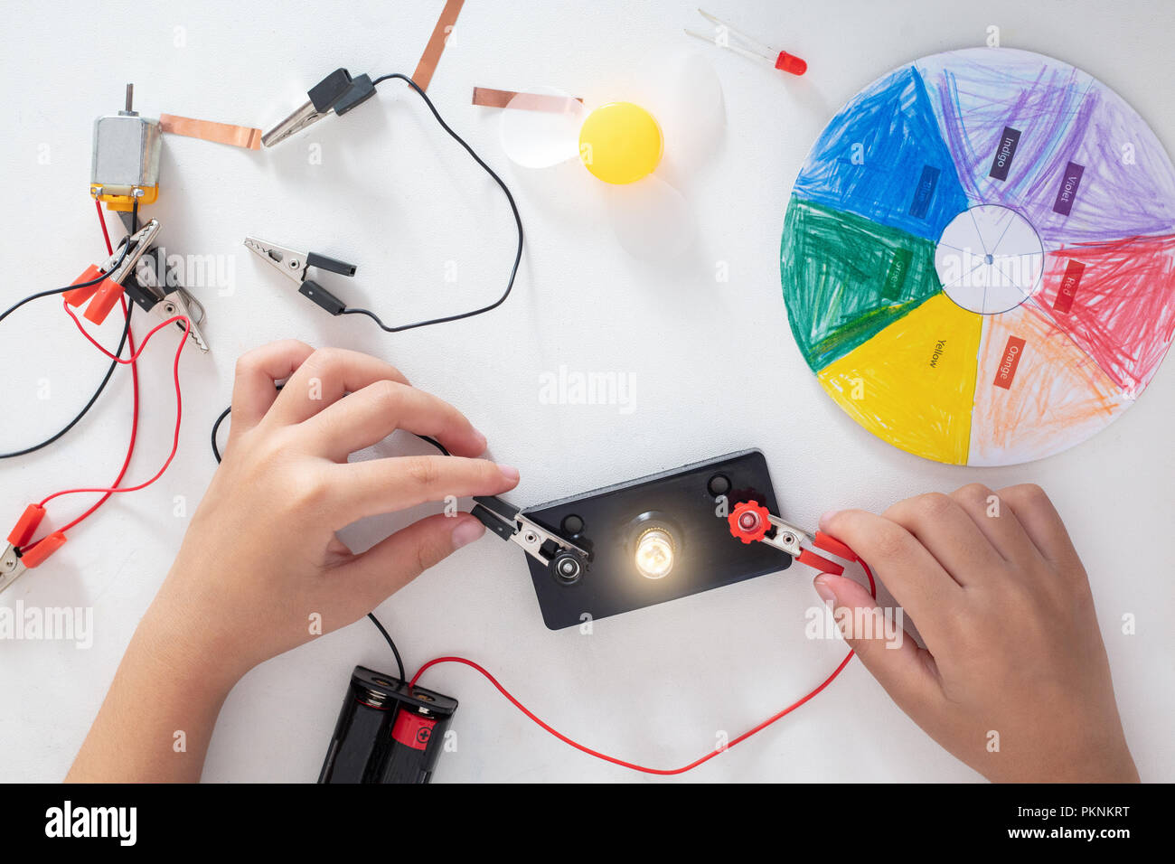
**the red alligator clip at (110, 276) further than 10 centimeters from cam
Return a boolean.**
true

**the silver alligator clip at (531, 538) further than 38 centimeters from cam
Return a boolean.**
false

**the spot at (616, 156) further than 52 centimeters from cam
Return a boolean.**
false

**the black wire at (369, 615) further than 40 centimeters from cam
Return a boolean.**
false

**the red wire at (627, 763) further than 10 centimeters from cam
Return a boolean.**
true

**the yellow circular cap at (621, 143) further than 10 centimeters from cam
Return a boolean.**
true

